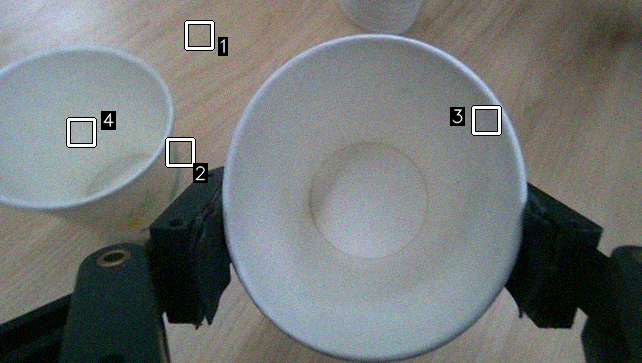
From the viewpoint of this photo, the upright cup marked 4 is 16.7 cm away.
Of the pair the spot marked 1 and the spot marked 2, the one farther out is the spot marked 1.
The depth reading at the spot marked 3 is 8.3 cm.
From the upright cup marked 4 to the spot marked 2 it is 5.6 cm.
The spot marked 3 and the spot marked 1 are 24.1 cm apart.
